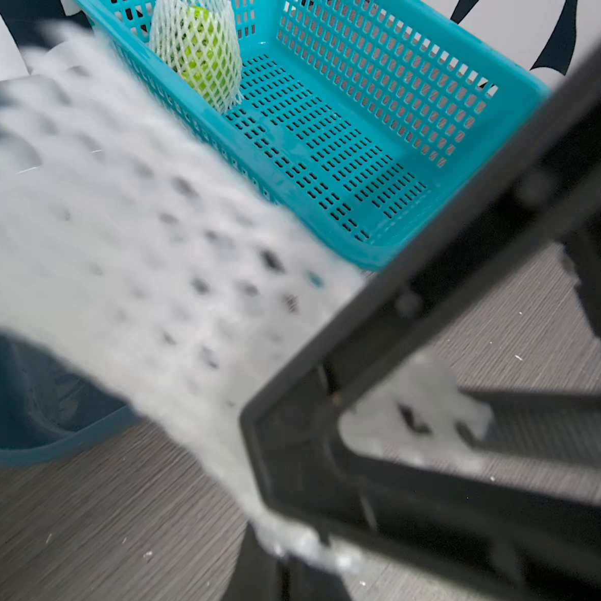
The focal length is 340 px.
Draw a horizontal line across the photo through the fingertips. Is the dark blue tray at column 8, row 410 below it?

no

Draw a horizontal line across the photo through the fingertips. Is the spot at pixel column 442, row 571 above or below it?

below

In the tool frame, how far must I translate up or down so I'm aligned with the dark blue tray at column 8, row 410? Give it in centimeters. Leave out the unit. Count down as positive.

5.6

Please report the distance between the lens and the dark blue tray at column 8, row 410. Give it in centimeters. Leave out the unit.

19.6

